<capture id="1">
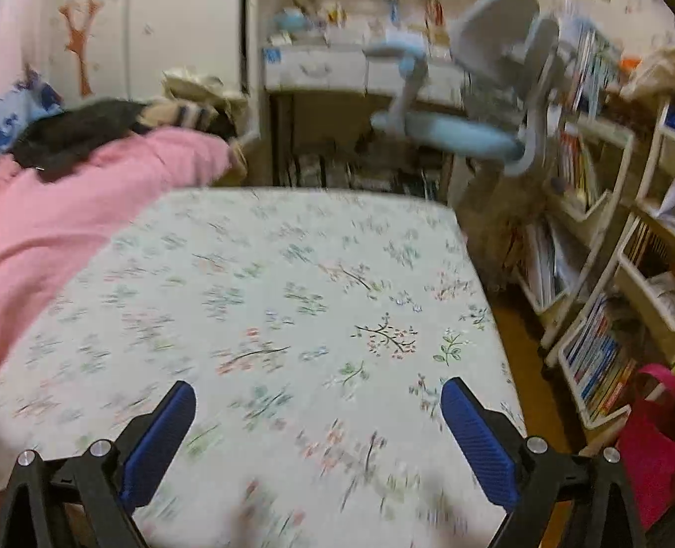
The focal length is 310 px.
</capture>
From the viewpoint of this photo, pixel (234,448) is 163mm away.
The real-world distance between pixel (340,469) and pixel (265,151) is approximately 1350mm.
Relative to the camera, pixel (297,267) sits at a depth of 329mm.
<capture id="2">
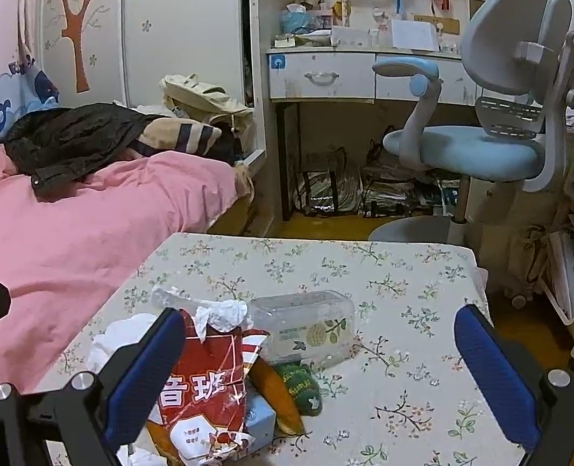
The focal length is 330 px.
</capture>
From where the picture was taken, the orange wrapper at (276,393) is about 255mm away.
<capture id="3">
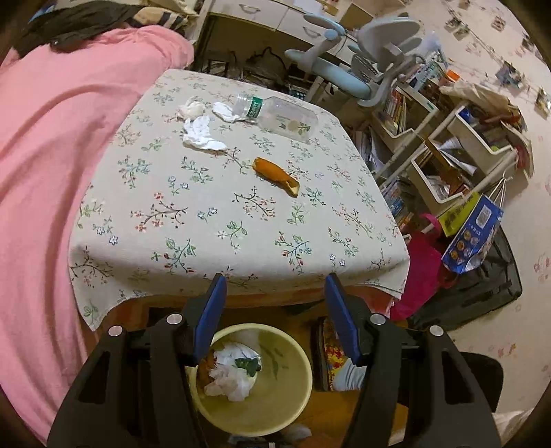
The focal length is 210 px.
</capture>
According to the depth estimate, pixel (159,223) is 186mm from the camera.
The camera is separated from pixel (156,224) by 183mm.
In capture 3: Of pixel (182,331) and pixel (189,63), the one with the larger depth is pixel (189,63).
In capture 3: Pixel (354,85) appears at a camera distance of 675mm.
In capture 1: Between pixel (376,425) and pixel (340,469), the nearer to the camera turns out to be pixel (340,469).
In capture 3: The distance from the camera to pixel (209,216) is 216mm.
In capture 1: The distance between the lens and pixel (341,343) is 245mm.
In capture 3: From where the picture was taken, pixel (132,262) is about 161mm away.
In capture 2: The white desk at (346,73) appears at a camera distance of 1124mm.
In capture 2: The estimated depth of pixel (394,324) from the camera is 362mm.
